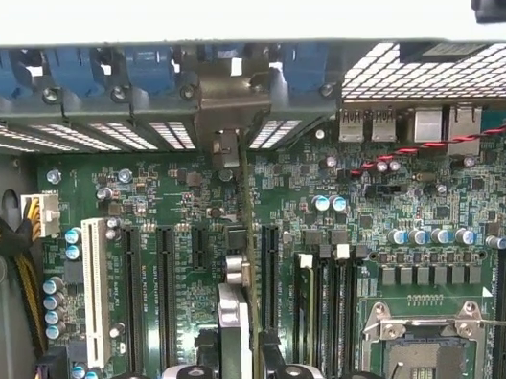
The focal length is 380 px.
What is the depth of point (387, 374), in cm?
23.1
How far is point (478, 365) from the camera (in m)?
0.23
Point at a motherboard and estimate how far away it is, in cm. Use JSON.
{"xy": [373, 256], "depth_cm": 22.6}
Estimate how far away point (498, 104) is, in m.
0.19
